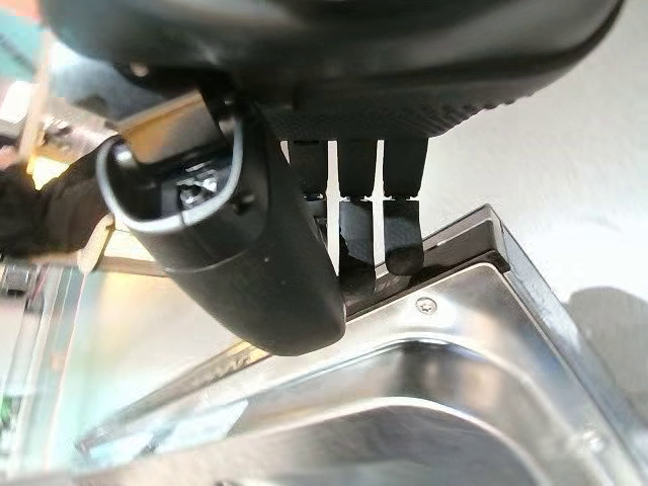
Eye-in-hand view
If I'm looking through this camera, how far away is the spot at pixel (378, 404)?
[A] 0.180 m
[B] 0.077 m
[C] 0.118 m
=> C
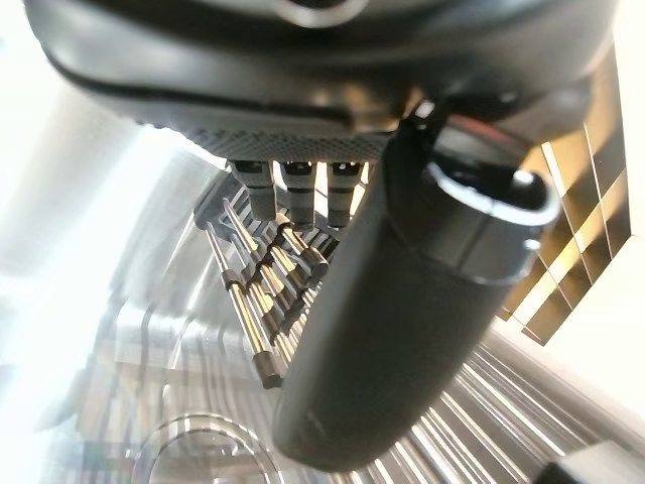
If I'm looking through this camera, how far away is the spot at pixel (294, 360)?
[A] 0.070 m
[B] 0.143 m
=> A
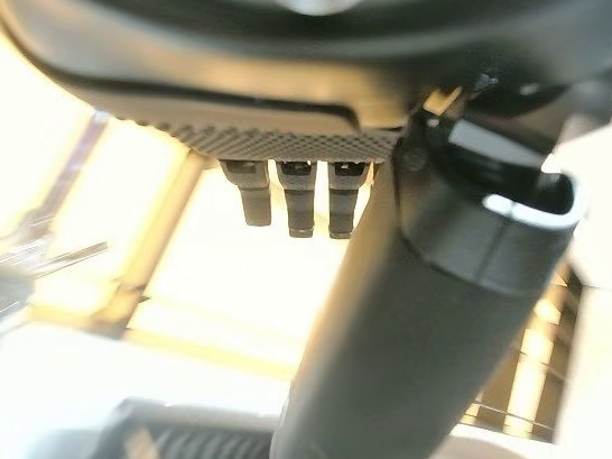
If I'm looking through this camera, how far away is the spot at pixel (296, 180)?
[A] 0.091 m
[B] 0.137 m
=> B
